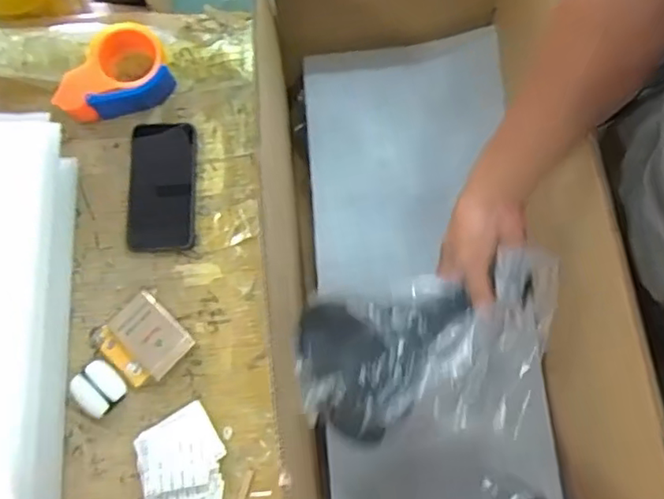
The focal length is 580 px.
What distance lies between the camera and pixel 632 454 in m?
0.59

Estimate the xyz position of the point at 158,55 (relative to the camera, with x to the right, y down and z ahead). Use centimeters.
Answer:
(-22.5, -25.1, 75.2)

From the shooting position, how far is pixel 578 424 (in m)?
0.66

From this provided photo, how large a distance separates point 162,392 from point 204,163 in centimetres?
28.1

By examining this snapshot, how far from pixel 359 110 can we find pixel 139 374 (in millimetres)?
446

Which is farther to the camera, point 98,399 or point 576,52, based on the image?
point 98,399

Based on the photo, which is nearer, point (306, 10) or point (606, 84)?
point (606, 84)

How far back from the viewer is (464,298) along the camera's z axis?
2.014 feet

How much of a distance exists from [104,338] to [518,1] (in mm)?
672

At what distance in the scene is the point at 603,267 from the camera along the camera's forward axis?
1.958 feet

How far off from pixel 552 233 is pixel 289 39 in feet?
1.50

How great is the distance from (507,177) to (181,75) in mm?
438

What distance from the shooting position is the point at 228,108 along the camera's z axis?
74.5 centimetres

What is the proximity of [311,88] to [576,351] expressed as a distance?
486mm

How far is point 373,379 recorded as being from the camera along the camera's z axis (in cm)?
58.6

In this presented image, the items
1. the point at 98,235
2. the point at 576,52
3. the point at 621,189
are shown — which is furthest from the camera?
the point at 98,235

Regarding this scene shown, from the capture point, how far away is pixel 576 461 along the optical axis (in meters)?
0.66

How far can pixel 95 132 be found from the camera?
0.75 metres

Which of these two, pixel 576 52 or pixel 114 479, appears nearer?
pixel 576 52

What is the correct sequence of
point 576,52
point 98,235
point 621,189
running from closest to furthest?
1. point 576,52
2. point 621,189
3. point 98,235

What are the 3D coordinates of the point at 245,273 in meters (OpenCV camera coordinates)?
(-0.101, 0.028, 0.680)

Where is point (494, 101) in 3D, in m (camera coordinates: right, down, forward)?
(0.218, -0.199, 0.779)

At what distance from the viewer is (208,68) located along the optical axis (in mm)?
754
